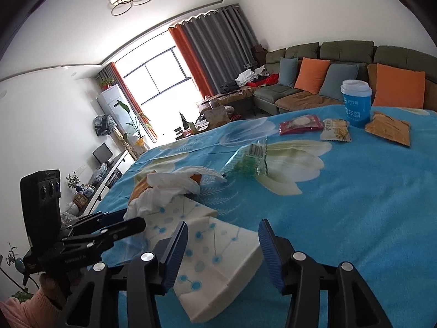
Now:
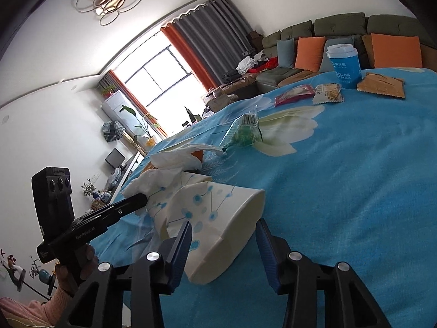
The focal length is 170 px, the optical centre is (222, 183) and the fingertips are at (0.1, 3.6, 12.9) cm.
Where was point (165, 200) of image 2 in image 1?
[164, 224]
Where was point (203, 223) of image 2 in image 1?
[205, 264]
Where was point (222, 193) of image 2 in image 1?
[227, 235]
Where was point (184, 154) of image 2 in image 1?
[184, 178]
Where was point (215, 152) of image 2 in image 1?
[215, 177]
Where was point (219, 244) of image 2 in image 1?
[225, 291]
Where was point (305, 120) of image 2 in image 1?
[312, 158]
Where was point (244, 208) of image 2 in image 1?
[251, 258]
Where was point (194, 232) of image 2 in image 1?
[195, 270]
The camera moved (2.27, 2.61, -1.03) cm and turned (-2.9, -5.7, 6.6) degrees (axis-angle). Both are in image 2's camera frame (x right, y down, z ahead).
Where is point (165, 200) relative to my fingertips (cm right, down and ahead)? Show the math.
In image 1: (164, 224)
Lens distortion: too large to triangulate
Depth ≈ 19.2 cm
Right of the camera ≈ -6.6 cm
Down from the camera ≈ 2.0 cm
Offset = (right, down, depth) - fingertips = (-6.6, 2.0, 19.2) - (0.1, 3.6, 12.9) = (-6.7, -1.6, 6.3) cm
Would closing now pinch that exact spot? no
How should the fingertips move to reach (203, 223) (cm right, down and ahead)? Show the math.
In image 1: (205, 264)
Lens distortion: too large to triangulate
Depth ≈ 14.1 cm
Right of the camera = (x - centre x) * depth / focal length = (203 - 222) * 14.1 / 170 = -1.6 cm
Down from the camera = (y - centre y) * depth / focal length = (223 - 183) * 14.1 / 170 = 3.3 cm
Offset = (right, down, depth) - fingertips = (-1.6, 3.3, 14.1) - (0.1, 3.6, 12.9) = (-1.7, -0.3, 1.2) cm
Would closing now pinch that exact spot? maybe
